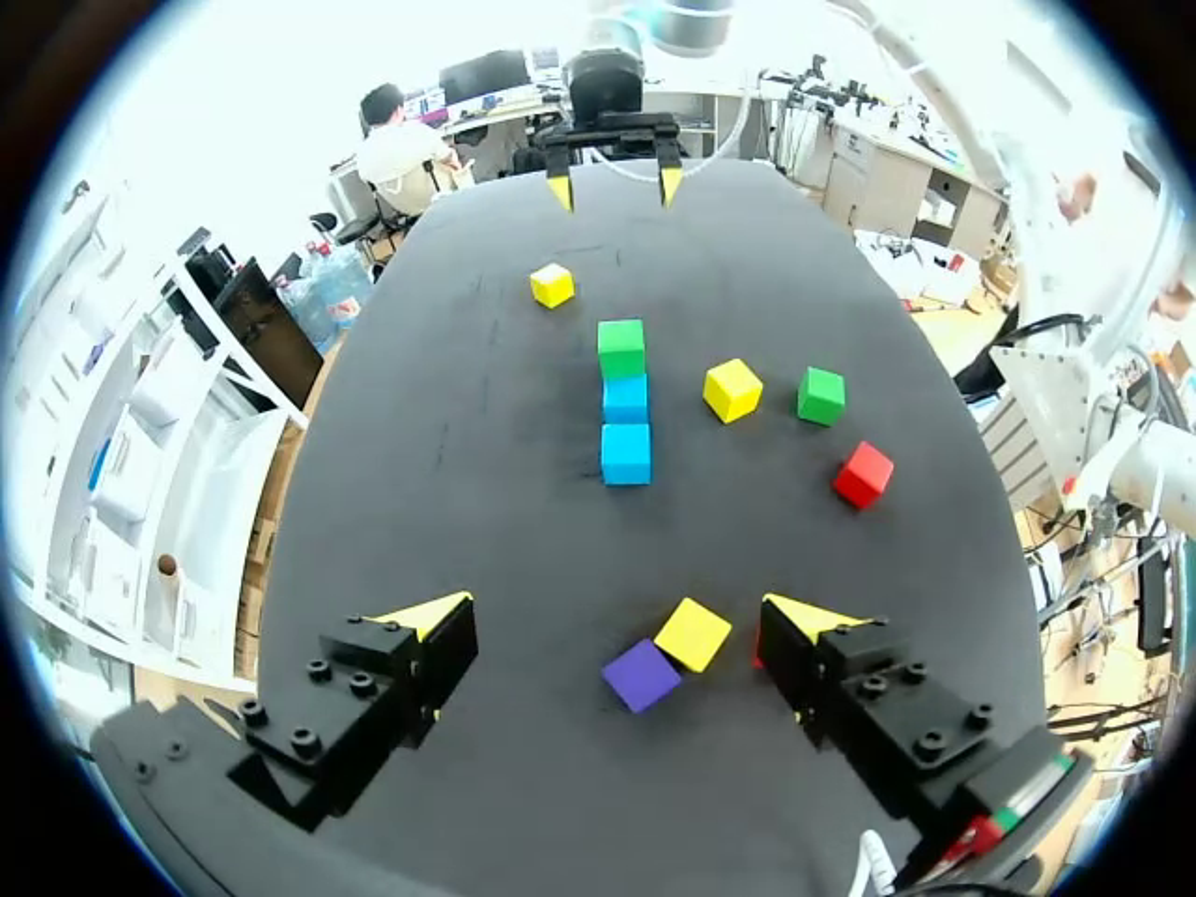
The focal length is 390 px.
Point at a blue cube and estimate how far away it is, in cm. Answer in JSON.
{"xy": [625, 440], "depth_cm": 25.0}
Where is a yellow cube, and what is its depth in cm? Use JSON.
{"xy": [696, 630], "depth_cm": 18.7}
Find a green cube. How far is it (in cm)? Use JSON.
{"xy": [825, 391], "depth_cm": 26.0}
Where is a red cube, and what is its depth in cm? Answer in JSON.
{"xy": [862, 481], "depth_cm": 22.4}
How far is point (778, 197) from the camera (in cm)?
50.0
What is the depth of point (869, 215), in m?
1.384
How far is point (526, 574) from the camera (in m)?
0.238
